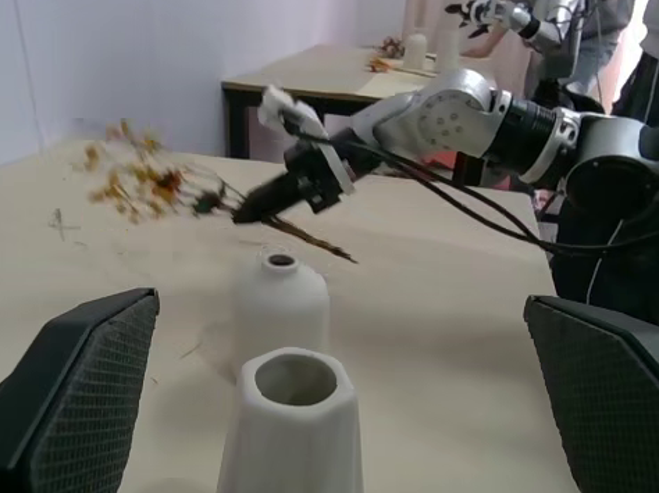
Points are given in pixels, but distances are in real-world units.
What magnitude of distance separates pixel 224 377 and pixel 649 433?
0.381 metres

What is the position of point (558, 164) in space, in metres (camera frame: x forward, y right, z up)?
(0.445, 0.181, 0.065)

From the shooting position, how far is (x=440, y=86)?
0.447 meters

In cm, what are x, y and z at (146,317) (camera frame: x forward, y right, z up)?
(9.6, -3.3, -1.3)

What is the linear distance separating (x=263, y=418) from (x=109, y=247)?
0.505m

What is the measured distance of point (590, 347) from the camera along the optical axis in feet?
0.272

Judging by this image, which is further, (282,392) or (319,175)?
(319,175)

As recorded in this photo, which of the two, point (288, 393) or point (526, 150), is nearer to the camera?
point (288, 393)

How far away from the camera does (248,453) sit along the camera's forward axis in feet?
0.587

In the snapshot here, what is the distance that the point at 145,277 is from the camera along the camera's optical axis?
1.829ft

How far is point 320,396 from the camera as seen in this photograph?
0.198 meters

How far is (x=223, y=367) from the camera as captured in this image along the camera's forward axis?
1.410 feet

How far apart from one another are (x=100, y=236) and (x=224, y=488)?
1.707 feet

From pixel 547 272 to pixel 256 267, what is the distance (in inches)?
14.07

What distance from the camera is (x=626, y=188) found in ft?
1.358

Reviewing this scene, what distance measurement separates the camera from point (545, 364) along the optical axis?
99mm

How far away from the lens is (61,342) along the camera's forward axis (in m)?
0.072

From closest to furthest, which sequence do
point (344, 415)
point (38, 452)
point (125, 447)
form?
point (38, 452) → point (125, 447) → point (344, 415)

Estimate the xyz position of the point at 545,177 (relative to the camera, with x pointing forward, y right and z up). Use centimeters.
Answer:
(45.4, 17.5, 5.6)

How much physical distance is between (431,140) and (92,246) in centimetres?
40.1

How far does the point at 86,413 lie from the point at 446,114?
0.419 m

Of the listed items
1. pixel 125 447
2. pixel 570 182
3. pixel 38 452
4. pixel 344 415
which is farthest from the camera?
pixel 570 182

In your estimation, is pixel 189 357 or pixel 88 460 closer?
pixel 88 460
